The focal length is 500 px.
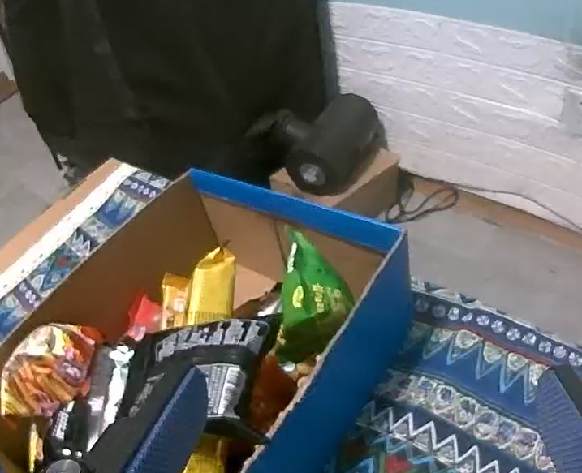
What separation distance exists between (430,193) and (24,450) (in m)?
0.941

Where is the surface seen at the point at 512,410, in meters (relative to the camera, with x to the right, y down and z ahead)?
(0.159, 0.130, 0.326)

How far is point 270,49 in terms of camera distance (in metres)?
0.898

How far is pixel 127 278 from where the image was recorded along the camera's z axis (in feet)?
1.400

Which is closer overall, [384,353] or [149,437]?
[149,437]

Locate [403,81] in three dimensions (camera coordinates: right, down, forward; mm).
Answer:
(220, -316, 963)

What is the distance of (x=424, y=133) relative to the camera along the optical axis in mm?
1008

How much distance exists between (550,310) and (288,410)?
28.80 inches

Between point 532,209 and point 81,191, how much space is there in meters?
0.832

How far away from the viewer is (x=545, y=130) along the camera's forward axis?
31.82 inches

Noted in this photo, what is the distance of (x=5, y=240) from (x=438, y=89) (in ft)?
4.075

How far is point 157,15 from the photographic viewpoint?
69.8 cm

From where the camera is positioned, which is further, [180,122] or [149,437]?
[180,122]

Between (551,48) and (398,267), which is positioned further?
(551,48)

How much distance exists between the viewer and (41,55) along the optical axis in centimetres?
75.1

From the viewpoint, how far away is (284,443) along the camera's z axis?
256mm

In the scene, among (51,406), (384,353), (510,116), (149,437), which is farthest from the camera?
(510,116)

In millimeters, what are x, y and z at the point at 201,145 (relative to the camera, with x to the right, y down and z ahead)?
(-164, -162, 887)

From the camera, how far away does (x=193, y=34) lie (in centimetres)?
76.2

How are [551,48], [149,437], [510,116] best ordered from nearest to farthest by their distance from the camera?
1. [149,437]
2. [551,48]
3. [510,116]

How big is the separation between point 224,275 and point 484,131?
0.737 metres

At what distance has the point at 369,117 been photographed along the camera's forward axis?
102.9 cm

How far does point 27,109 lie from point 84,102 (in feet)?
0.620
